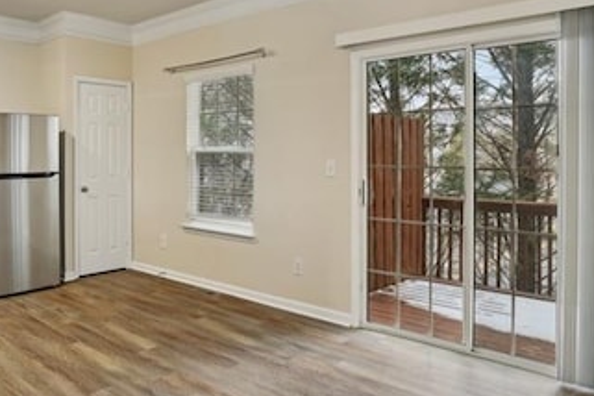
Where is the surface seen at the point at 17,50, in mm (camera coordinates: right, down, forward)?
(-3027, -1593, 5138)

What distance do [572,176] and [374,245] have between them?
137cm

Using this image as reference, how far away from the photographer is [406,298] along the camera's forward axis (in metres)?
4.01

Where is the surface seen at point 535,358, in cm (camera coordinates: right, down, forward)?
(138, 95, 354)

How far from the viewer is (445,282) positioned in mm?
3817

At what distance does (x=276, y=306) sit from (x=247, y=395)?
169 cm

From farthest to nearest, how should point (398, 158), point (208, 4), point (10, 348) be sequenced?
point (208, 4) → point (398, 158) → point (10, 348)

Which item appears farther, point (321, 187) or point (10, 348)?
point (321, 187)

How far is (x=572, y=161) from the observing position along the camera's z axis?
10.6 feet

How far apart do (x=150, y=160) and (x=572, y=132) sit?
3811 millimetres

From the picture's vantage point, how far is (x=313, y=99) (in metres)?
4.24

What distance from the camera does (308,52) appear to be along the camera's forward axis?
4.25m

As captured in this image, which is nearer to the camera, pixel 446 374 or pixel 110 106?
pixel 446 374

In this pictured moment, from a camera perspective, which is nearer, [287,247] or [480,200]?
[480,200]

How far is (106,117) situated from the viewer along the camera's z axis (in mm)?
5386

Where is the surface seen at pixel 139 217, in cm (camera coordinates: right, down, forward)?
(-177, 21, 563)

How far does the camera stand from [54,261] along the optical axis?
4.83 m

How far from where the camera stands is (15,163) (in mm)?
4460

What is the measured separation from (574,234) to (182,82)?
3550mm

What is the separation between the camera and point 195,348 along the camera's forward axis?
11.5 feet

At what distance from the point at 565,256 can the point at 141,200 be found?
394 centimetres

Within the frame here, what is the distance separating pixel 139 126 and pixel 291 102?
6.78ft

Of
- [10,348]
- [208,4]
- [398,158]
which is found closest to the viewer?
[10,348]
